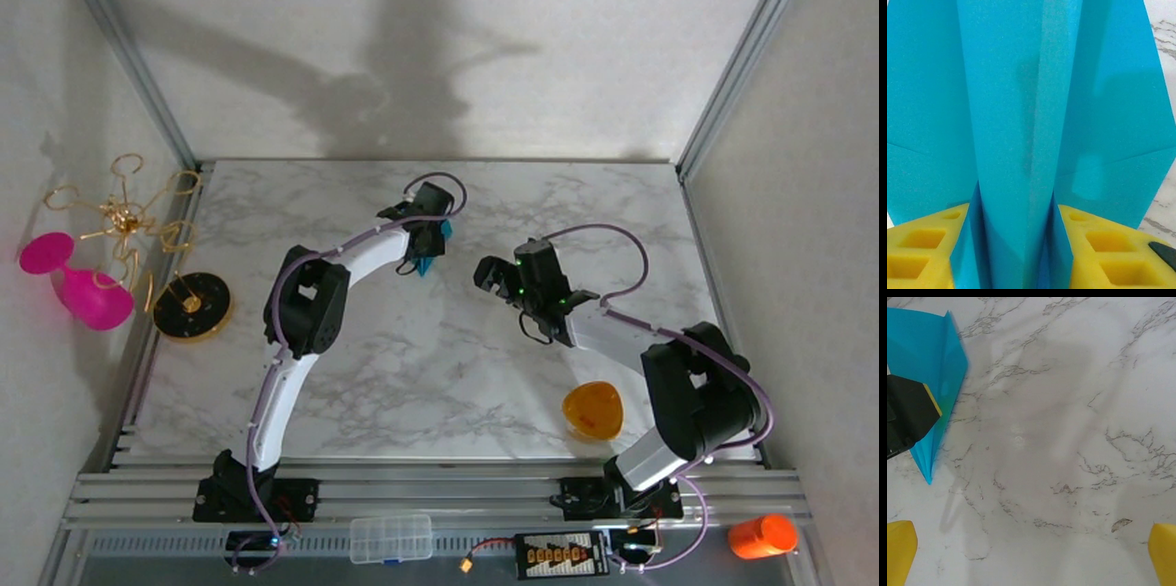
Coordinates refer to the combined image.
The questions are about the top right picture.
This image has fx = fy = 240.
[INFO] the paper plane at (x=1013, y=120) from gripper fingertips (cm): 4.7
